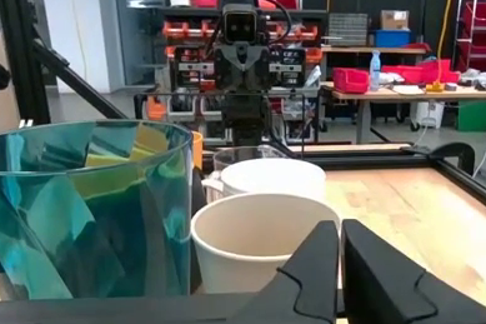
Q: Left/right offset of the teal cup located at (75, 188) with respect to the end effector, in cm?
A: 9.1 cm to the left
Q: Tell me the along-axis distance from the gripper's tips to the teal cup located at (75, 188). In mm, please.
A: 37 mm
